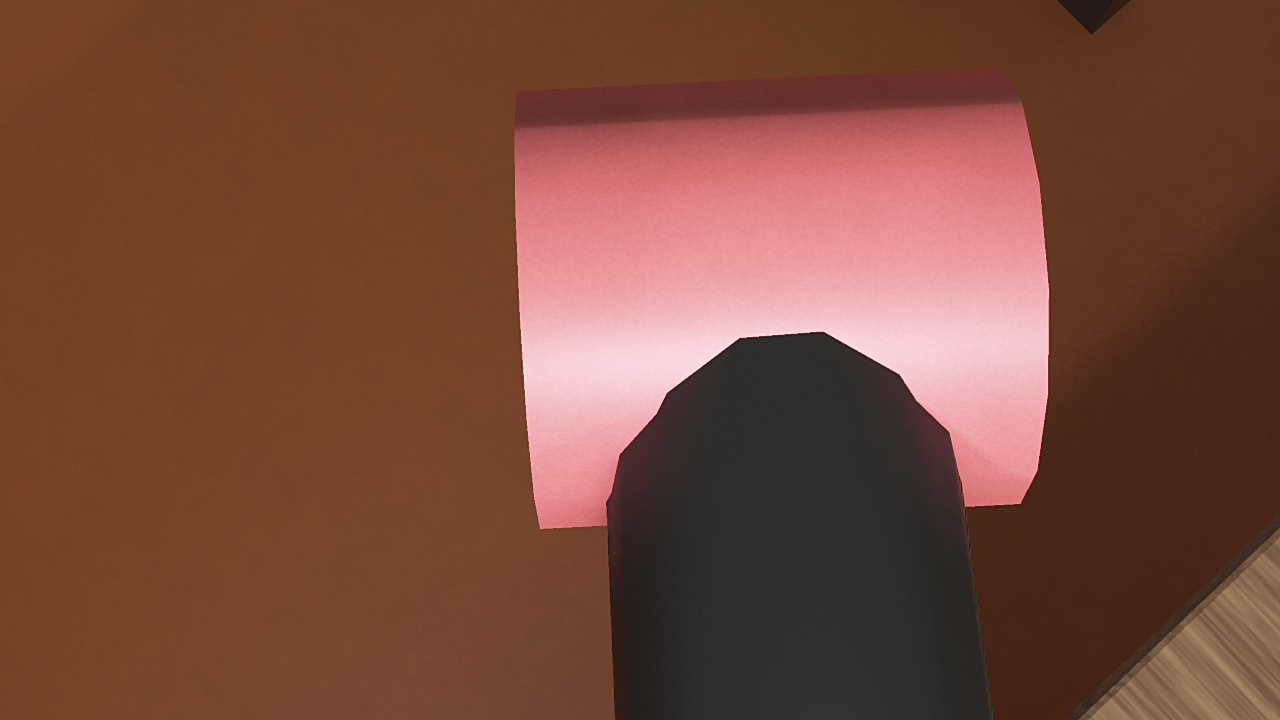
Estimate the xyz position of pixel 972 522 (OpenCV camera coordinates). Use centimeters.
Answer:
(26.0, 12.7, 156.8)

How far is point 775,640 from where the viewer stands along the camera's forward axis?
0.942 ft

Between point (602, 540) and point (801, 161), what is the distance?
126.2 cm

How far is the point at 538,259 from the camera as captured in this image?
31.2 cm

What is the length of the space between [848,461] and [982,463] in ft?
0.111

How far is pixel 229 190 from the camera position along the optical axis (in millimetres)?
1618

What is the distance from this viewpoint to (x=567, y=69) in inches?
64.42

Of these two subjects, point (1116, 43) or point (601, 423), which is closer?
point (601, 423)

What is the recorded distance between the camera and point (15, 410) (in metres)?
1.585

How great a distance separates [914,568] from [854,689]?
23 millimetres

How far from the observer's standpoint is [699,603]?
11.61 inches

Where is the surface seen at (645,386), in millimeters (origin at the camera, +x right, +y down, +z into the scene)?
(1, 4, 314)

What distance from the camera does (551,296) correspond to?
0.311 metres

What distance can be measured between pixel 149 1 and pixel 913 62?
629 millimetres

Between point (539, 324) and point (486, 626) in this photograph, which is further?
point (486, 626)

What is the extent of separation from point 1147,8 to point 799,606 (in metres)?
1.448

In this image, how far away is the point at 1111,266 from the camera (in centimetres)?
160.6

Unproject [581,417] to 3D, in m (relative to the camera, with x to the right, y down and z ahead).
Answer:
(-0.009, 0.009, 0.315)

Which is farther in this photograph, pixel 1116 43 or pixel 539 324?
pixel 1116 43

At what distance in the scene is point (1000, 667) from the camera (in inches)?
60.94
